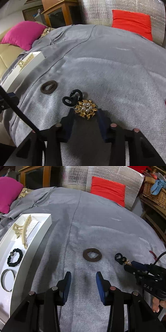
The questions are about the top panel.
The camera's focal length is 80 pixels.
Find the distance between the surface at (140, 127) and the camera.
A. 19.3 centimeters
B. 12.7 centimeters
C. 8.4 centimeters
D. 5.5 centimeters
C
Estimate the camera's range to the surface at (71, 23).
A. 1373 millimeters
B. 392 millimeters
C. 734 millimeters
C
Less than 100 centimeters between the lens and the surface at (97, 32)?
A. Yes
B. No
A
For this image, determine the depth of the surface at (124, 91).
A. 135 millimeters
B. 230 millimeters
A
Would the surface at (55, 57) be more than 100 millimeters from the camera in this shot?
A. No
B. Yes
B
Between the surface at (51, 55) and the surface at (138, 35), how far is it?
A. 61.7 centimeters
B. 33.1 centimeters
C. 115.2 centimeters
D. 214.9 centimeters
A
